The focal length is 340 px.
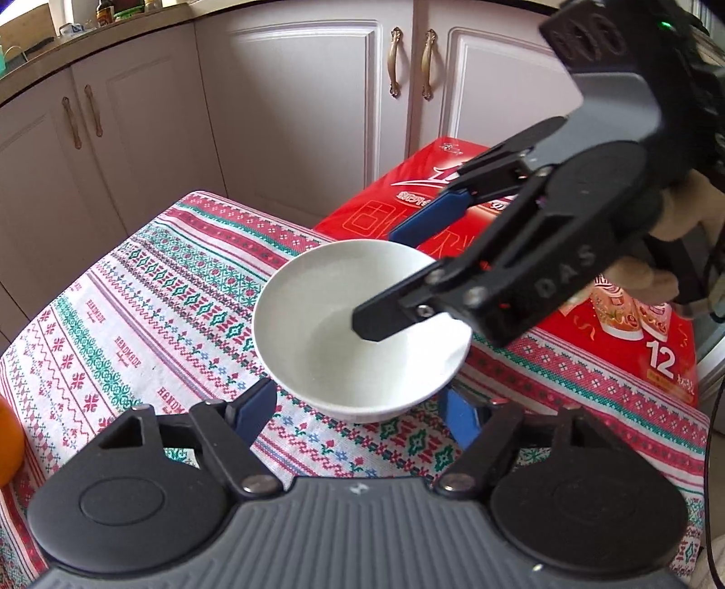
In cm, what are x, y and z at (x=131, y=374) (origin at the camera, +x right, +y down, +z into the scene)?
(-16.2, 5.0, 19.7)

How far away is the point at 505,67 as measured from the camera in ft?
1.41

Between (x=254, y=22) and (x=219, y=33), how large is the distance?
0.443 feet

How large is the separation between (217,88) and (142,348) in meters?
0.87

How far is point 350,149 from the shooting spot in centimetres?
70.4

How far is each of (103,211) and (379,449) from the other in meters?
0.90

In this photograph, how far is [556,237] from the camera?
0.263 feet

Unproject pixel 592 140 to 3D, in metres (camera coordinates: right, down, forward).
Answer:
(0.094, -0.066, 0.099)

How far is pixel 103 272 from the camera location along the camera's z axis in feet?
0.86

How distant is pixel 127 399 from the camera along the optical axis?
183 millimetres

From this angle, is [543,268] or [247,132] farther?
[247,132]

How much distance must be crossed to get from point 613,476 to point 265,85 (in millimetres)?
899

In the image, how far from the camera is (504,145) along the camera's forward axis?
0.17 metres

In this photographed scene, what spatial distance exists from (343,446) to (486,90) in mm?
595

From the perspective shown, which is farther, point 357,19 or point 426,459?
point 357,19

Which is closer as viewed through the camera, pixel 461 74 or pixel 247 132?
pixel 461 74

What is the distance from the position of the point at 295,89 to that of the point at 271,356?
72.5cm

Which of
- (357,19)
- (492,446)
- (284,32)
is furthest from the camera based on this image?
(284,32)

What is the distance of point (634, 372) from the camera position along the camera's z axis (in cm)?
21.1

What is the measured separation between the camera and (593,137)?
0.328 feet

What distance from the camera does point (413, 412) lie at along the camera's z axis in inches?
7.32

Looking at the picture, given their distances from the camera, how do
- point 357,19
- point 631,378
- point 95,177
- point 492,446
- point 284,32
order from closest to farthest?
point 492,446
point 631,378
point 357,19
point 284,32
point 95,177

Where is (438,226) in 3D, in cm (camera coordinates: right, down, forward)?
(4.8, -4.8, 19.9)
